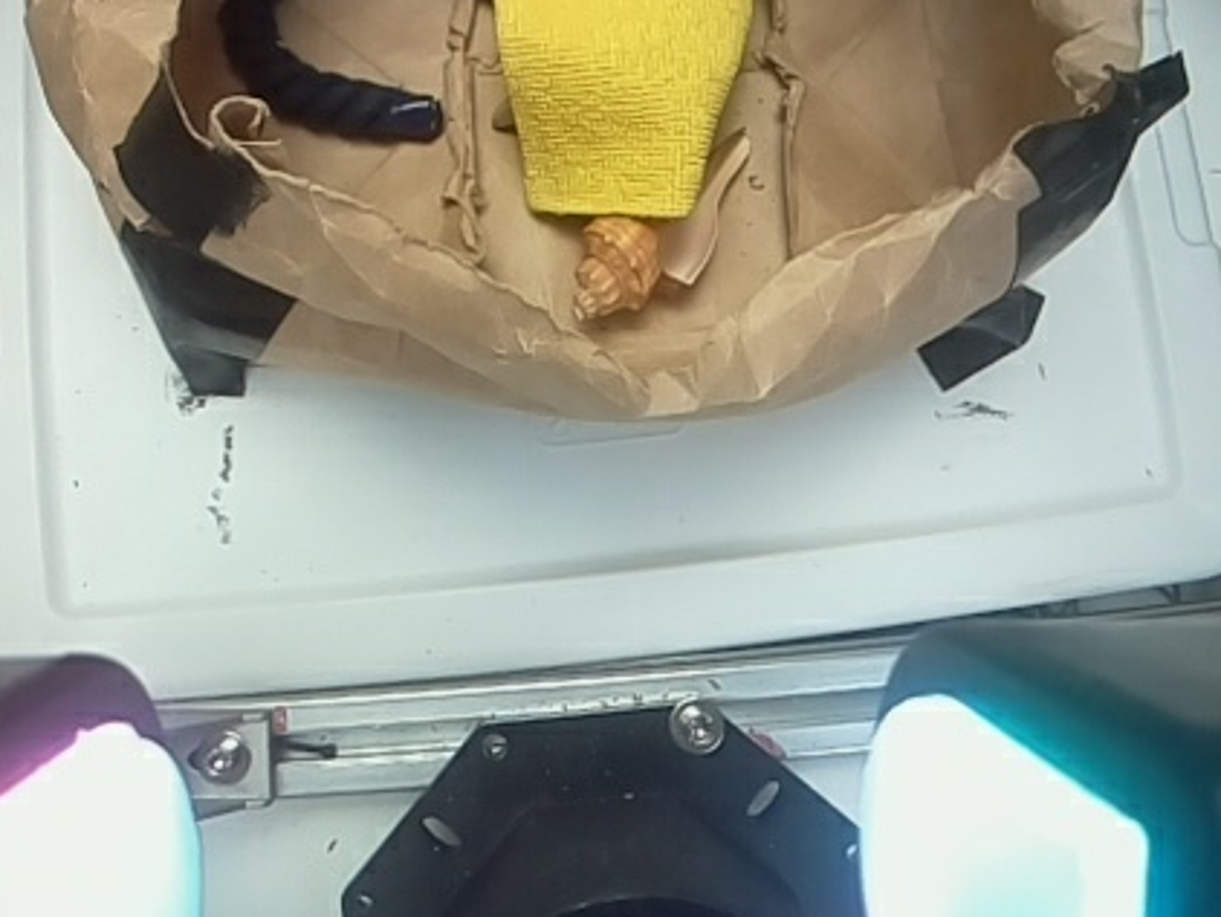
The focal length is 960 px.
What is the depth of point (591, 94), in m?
0.266
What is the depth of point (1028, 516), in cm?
28.9
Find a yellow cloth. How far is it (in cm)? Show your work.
Location: (626, 1)
Edge pixels: (496, 10), (748, 23)
Apparent size = √((748 - 496)² + (23 - 10)²) = 252 px
Physical size ≈ 7.3 cm
Depth = focal length · physical size / apparent size = 960 · 7.3 / 252 = 27.8 cm
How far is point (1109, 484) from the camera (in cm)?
29.0
